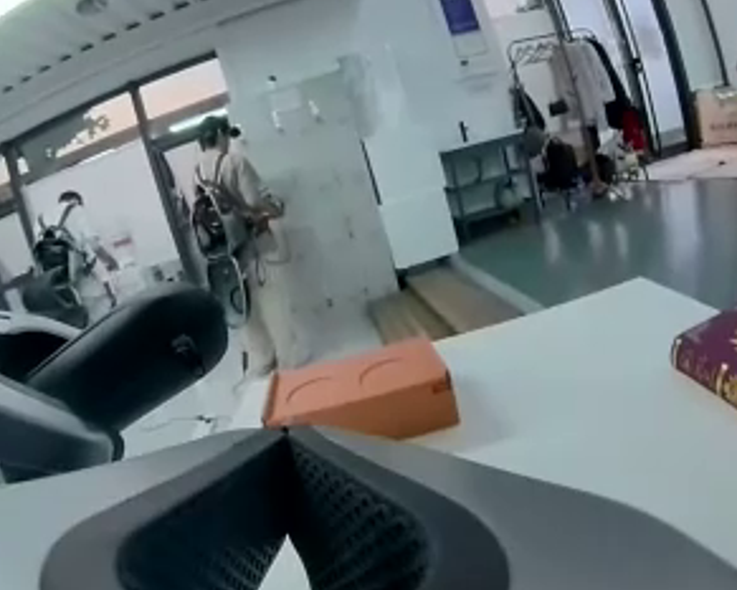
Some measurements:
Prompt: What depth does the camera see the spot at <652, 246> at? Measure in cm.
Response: 209.0 cm

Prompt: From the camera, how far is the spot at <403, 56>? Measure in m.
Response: 2.814 m

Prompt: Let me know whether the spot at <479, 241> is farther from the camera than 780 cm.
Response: No

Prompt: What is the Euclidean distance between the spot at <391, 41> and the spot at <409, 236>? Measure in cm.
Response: 163.3 cm

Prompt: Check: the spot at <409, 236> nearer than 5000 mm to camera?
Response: Yes

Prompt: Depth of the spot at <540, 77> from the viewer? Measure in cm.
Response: 322.5 cm

